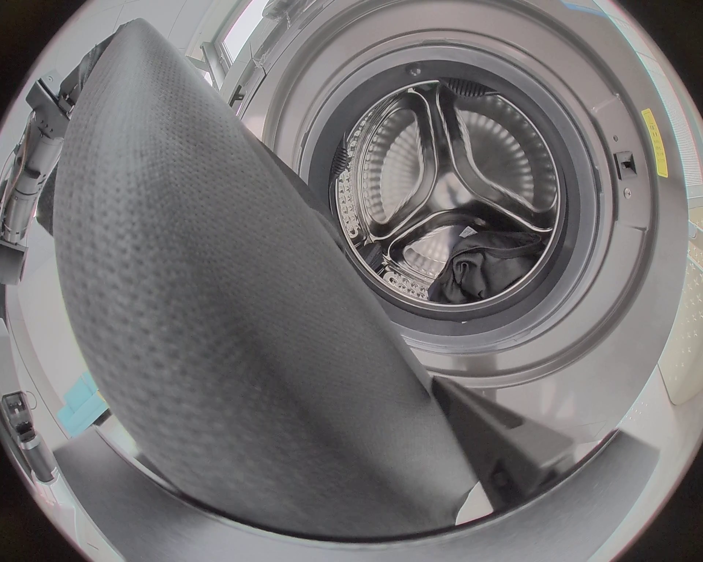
> Does pixel 446,180 appear deeper in the image than pixel 403,300? Answer yes or no.
yes
> Does pixel 505,265 appear deeper in the image than pixel 459,310? Answer yes or no.
no
> Does pixel 431,347 appear deeper in the image than pixel 430,135? Answer yes or no.
no
> what is distance of pixel 308,176 to the camera
204 mm
> How far is it from pixel 459,310 over to pixel 403,300?
88 mm
> If you measured straight from pixel 430,135 to pixel 308,176 with a ruler, what would you get?
310 mm
> For the log: distance between pixel 446,180 and pixel 505,265?
243 mm
